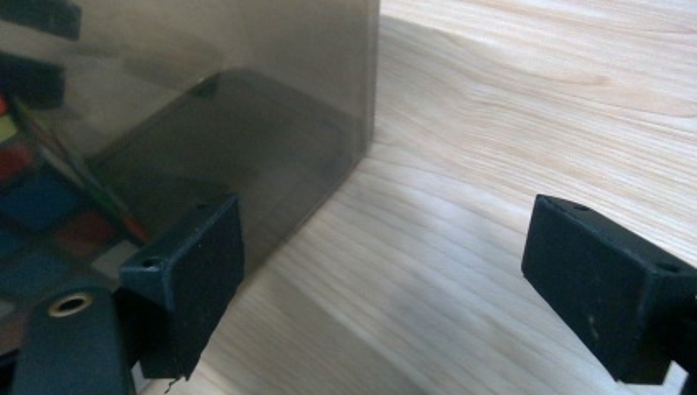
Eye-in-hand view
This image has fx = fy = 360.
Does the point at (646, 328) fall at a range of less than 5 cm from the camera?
nope

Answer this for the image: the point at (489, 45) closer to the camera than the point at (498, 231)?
nope

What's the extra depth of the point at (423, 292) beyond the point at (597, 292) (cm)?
6

